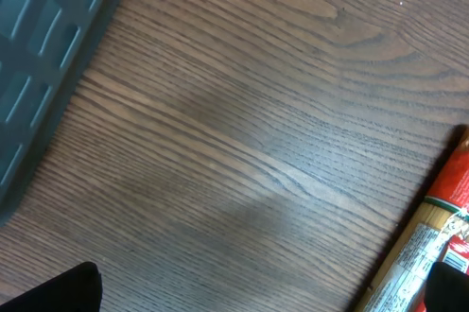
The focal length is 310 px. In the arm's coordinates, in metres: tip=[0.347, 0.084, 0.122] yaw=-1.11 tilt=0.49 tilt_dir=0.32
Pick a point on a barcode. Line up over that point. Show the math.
Barcode: pixel (456, 256)
Going straight down, the gripper lands at: (243, 221)
Offset right in the image ≈ 0.136 m
Offset up in the image ≈ -0.018 m
Image right, in the arm's axes = (cos(yaw), sin(yaw)) = (cos(-1.11), sin(-1.11)) = (0.445, -0.896)
Image up, in the arm's axes = (-sin(yaw), cos(yaw)) = (0.896, 0.445)
Move = offset right * image right + offset up * image up = 0.136 * (0.445, -0.896) + (-0.018) * (0.896, 0.445) = (0.044, -0.130) m
Target = tip + move = (0.347, 0.084) + (0.044, -0.130) = (0.391, -0.046) m
Length of the move = sqrt(0.044^2 + (-0.130)^2) = 0.137 m
Lined up already (within 0.02 m)? 0.137 >= 0.02, so no
